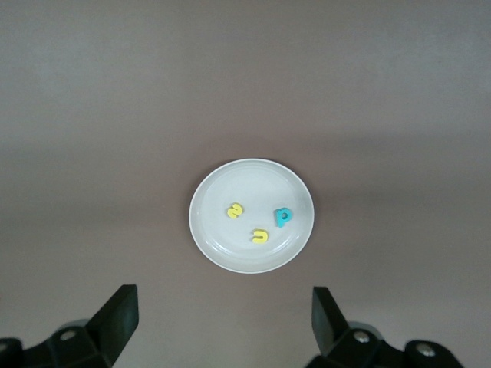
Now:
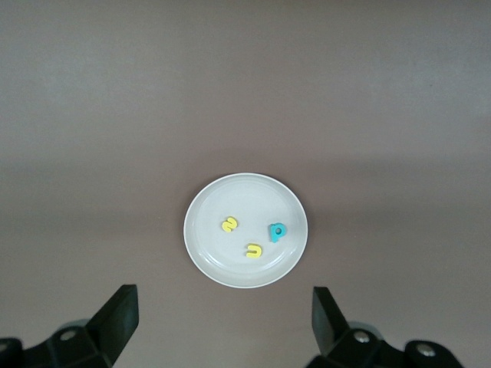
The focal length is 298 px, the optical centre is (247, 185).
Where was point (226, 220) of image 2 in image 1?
[232, 207]
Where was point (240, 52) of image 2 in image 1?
[241, 32]
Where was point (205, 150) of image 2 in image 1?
[208, 136]
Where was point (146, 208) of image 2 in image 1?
[149, 197]
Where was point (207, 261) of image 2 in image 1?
[213, 248]
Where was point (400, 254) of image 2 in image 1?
[405, 235]
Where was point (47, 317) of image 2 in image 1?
[55, 308]
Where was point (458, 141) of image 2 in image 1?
[466, 119]
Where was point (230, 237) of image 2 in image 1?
[236, 223]
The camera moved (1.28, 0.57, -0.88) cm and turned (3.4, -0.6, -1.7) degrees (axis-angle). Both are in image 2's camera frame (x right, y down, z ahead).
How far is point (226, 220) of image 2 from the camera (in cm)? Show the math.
In image 1: (232, 207)
Lens distortion: small
Corrected for the turn = (232, 207) rotated by (-3.4, 0.6, 1.7) degrees = (234, 224)
Shift in x = 234 - 226 = 8 px, too small to triangulate
Depth by eye ≈ 49.0 cm
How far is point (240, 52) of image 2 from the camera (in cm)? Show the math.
In image 1: (241, 32)
Lens distortion: small
Corrected for the turn = (241, 32) rotated by (-3.4, 0.6, 1.7) degrees = (248, 54)
Shift in x = 248 - 240 = 8 px, too small to triangulate
Depth by eye ≈ 43.3 cm
